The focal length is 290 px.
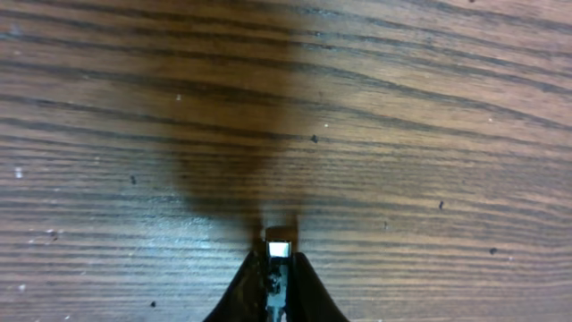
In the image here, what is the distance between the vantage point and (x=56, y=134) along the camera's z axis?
0.251 ft

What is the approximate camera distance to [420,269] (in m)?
0.12

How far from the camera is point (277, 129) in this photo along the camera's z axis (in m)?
0.08

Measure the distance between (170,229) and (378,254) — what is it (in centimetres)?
7.5

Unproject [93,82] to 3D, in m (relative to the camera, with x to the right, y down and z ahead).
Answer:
(-0.048, -0.019, 0.073)

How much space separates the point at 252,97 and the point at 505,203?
0.10 m

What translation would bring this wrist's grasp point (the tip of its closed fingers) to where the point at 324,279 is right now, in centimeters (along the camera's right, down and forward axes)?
(1.6, 1.1, 1.5)

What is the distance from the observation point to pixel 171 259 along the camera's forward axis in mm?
97

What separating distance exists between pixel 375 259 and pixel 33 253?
11.5 centimetres

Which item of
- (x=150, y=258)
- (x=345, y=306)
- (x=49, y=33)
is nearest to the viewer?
(x=49, y=33)

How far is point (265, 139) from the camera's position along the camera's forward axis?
0.09 metres

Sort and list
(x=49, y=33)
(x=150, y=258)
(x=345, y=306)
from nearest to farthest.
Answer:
(x=49, y=33), (x=150, y=258), (x=345, y=306)

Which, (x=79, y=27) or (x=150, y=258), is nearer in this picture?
(x=79, y=27)

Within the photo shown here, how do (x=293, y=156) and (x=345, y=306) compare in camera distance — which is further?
(x=345, y=306)

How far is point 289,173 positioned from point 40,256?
0.08 m

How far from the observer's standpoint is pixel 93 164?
8.1 cm

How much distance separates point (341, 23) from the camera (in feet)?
0.25

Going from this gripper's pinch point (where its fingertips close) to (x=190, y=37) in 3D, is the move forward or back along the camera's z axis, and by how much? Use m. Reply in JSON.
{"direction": "back", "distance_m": 0.023}

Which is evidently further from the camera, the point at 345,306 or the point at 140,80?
the point at 345,306

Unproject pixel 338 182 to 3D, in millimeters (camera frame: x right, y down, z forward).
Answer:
(18, 7, 94)

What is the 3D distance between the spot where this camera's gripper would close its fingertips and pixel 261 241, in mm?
11

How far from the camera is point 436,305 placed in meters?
0.13

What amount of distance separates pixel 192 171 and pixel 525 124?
10.8 cm

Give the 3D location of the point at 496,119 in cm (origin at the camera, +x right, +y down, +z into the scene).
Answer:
(6.8, -1.3, 9.2)

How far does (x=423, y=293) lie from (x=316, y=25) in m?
0.11

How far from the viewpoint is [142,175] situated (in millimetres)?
84

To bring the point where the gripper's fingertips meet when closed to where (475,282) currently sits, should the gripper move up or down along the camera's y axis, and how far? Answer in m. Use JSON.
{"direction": "down", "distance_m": 0.018}
